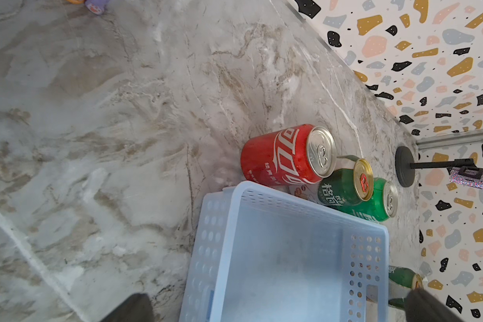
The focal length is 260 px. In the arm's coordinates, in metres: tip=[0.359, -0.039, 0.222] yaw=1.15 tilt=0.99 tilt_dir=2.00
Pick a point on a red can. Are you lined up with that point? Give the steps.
Red can: at (289, 156)
Spot straight below the gripper: (114, 252)
Offset right in the image ~ 0.135 m
Offset up in the image ~ 0.089 m
Image right, in the arm's axes = (cos(yaw), sin(yaw)) = (cos(1.15), sin(1.15)) = (0.408, 0.913)
Image up, in the arm's axes = (-sin(yaw), cos(yaw)) = (-0.913, 0.408)
Move = offset right * image right + offset up * image up = 0.135 * (0.408, 0.913) + 0.089 * (-0.913, 0.408) = (-0.026, 0.160) m
New position = tip + move = (0.359, -0.039) + (-0.026, 0.160) = (0.333, 0.121) m
Length of the move = sqrt((-0.026)**2 + 0.160**2) = 0.162 m
Lined up (within 0.02 m)? 0.162 >= 0.02, so no
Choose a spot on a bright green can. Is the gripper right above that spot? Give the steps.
Bright green can: at (374, 209)
Spot straight below the gripper: (114, 252)
Offset right in the image ~ 0.312 m
Offset up in the image ~ 0.038 m
Image right, in the arm's axes = (cos(yaw), sin(yaw)) = (cos(1.15), sin(1.15)) = (0.408, 0.913)
Image up, in the arm's axes = (-sin(yaw), cos(yaw)) = (-0.913, 0.408)
Move = offset right * image right + offset up * image up = 0.312 * (0.408, 0.913) + 0.038 * (-0.913, 0.408) = (0.093, 0.300) m
New position = tip + move = (0.359, -0.039) + (0.093, 0.300) = (0.452, 0.261) m
Length of the move = sqrt(0.093**2 + 0.300**2) = 0.314 m
Lined up (within 0.02 m)? 0.314 >= 0.02, so no
